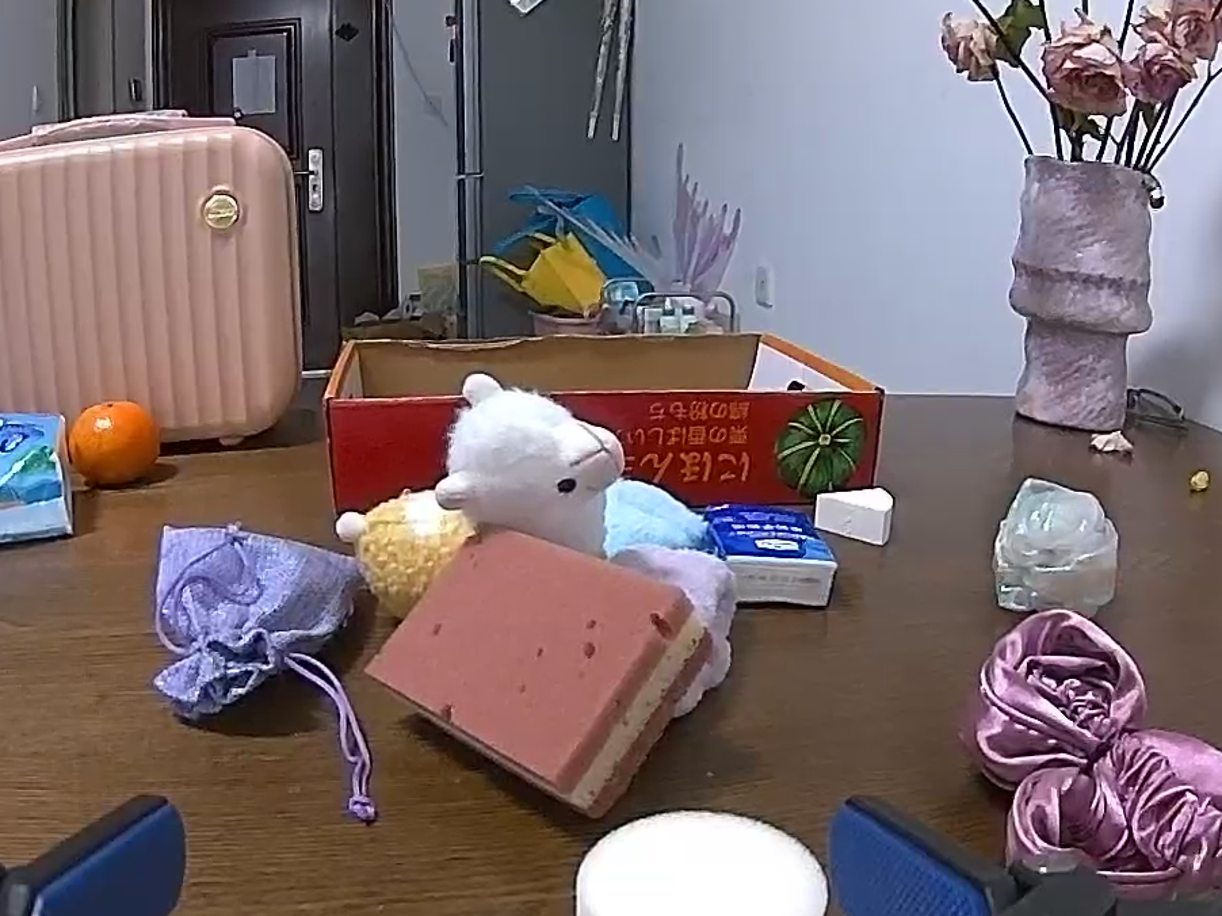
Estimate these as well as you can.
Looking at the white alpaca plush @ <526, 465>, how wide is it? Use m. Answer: 0.058 m.
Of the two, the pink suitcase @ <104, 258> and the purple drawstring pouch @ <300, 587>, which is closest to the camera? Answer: The purple drawstring pouch.
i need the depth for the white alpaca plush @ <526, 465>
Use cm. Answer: 34.6 cm.
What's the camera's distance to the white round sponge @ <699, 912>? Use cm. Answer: 21.5 cm.
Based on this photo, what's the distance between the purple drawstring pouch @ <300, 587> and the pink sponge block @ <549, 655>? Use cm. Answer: 12.6 cm.
